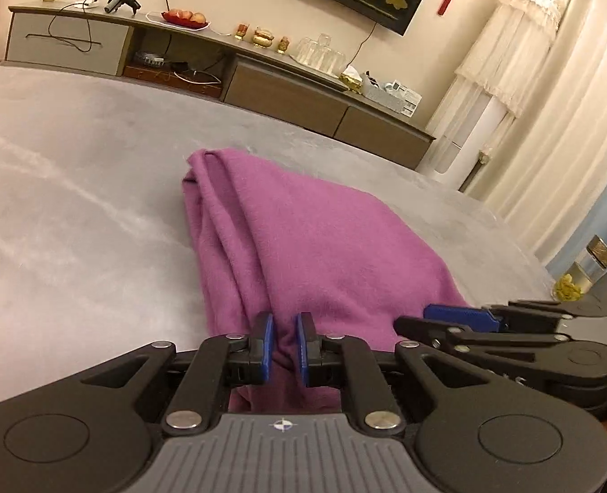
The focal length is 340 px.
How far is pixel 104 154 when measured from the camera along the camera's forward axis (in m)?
0.257

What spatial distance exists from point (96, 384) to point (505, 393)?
0.100 meters

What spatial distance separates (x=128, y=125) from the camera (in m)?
0.309

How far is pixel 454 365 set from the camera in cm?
8.2

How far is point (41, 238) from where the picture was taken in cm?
16.8

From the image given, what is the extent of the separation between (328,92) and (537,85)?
1.353 m

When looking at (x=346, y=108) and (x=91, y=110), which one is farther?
(x=346, y=108)

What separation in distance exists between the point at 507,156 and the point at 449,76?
25.33 inches

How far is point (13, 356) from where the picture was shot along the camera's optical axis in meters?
0.112

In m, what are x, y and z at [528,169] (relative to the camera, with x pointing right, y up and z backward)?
(1.351, 0.450, -1.654)

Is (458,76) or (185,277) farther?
(458,76)

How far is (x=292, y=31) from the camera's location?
1535 millimetres

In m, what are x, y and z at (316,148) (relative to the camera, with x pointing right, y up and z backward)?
(0.019, 0.129, -0.434)

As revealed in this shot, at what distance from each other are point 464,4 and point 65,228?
2333 mm

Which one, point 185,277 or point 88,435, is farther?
point 185,277

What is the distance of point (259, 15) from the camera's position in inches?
56.50

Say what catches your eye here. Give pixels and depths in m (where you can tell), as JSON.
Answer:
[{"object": "folded purple garment", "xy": [323, 252]}, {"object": "glass jar", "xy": [580, 272]}, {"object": "grey marble table", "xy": [40, 220], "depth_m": 0.176}]

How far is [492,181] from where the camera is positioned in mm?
1872
